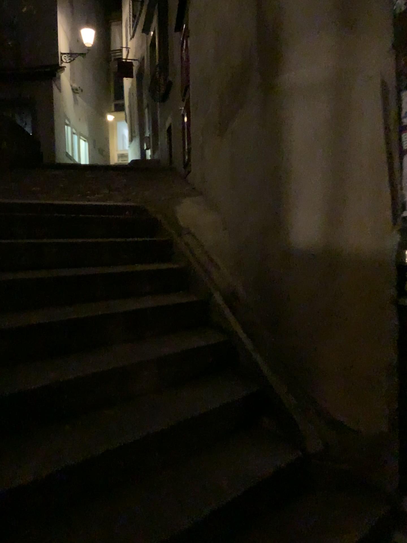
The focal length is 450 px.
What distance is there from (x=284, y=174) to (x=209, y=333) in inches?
40.2

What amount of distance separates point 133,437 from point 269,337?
100 cm

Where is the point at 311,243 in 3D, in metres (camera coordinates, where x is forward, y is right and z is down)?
(2.16, 0.52, -0.10)

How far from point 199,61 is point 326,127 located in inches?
106

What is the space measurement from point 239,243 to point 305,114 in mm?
1102

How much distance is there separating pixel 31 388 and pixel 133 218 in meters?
2.10

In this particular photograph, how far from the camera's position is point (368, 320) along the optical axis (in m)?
2.03

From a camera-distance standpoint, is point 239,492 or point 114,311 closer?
point 239,492

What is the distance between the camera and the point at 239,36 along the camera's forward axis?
9.32ft

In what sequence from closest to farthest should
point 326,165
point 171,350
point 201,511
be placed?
point 201,511 < point 326,165 < point 171,350

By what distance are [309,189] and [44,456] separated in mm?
1607

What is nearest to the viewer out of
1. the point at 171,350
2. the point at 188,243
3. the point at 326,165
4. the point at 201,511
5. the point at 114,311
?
the point at 201,511

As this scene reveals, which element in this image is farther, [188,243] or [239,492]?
[188,243]

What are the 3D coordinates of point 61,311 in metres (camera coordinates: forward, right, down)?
(2.33, -0.73, 0.24)

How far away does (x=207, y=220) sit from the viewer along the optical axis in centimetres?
372

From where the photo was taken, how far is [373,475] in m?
1.99

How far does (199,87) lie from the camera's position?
14.6 ft

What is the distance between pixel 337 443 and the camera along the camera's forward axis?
2.06 metres

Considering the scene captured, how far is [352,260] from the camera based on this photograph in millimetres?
2070

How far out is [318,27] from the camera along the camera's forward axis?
84.8 inches

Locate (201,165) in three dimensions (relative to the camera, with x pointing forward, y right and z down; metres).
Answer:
(4.51, -0.01, -1.00)

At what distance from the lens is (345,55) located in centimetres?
211

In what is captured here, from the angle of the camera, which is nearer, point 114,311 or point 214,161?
point 114,311
